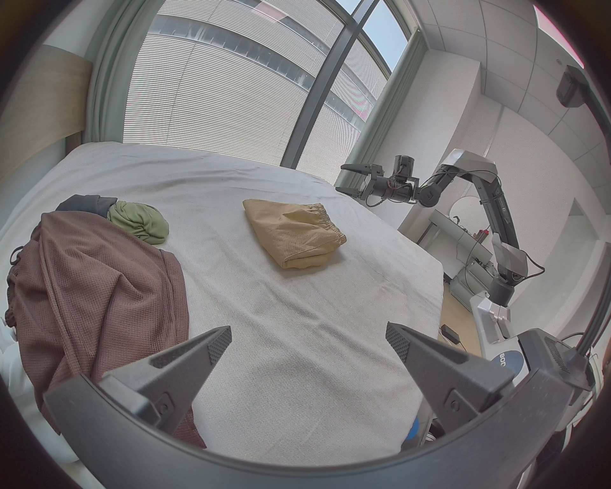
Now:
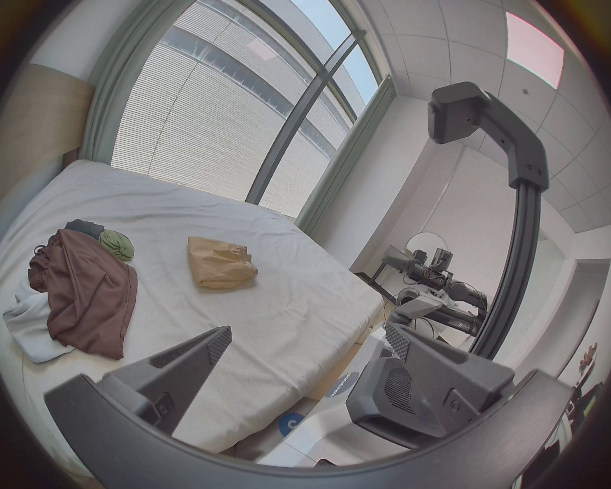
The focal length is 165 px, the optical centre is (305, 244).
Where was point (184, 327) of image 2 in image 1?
[286, 343]
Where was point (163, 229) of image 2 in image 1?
[204, 194]
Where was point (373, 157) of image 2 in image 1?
[412, 113]
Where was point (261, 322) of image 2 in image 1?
[372, 308]
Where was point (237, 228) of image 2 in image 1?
[290, 191]
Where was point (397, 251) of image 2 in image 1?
[442, 216]
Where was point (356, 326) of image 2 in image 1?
[441, 298]
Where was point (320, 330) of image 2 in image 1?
[421, 307]
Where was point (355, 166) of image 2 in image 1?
[394, 124]
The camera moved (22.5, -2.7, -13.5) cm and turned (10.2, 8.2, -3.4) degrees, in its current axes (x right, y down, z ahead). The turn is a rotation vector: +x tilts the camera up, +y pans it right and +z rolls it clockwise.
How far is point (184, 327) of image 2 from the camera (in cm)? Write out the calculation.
Match in image 1: (286, 343)
Lens distortion: too large to triangulate
Depth by eye ≈ 31.1 cm
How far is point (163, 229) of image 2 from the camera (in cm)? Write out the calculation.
Match in image 1: (204, 194)
Lens distortion: too large to triangulate
Depth by eye ≈ 53.8 cm
